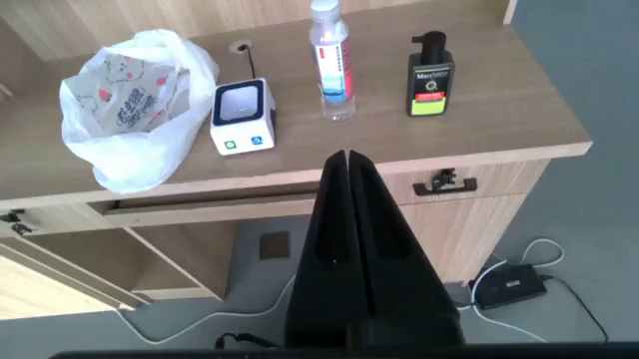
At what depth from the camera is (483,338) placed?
1025 millimetres

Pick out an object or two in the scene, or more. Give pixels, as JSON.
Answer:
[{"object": "black pump bottle", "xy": [429, 77]}, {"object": "clear water bottle", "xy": [332, 60]}, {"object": "white plastic shopping bag", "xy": [131, 95]}, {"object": "white barcode scanner", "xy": [242, 118]}]
